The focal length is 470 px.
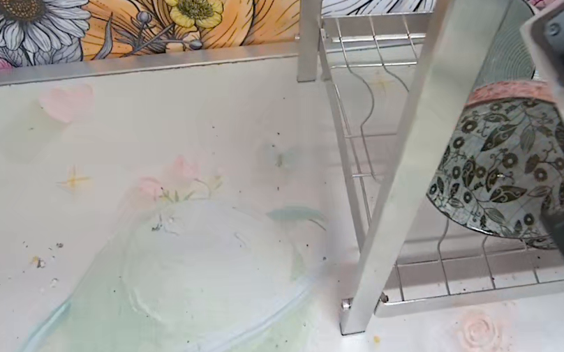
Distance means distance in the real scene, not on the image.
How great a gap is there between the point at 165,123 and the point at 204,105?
0.044 meters

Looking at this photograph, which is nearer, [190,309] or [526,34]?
[526,34]

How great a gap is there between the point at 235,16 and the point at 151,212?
9.25 inches

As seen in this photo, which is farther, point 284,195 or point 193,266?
point 284,195

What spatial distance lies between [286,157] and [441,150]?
0.291m

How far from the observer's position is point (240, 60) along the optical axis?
0.551 meters

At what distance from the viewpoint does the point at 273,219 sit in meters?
0.438

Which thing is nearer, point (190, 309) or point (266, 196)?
point (190, 309)

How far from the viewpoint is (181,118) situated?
1.639 feet

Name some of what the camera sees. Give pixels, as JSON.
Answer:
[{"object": "clear plastic container", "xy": [165, 322]}]

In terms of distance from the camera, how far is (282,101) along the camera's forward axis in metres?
0.511

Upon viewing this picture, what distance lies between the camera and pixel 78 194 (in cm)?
45.5

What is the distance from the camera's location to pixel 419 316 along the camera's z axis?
0.389 metres

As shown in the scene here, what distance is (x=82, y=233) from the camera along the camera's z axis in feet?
1.421

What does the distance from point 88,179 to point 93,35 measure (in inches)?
6.69

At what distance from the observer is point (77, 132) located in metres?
0.492

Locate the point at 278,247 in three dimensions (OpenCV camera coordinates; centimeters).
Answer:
(-0.1, 6.0, 42.3)

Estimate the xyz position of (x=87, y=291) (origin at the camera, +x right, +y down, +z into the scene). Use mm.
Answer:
(-160, 90, 406)
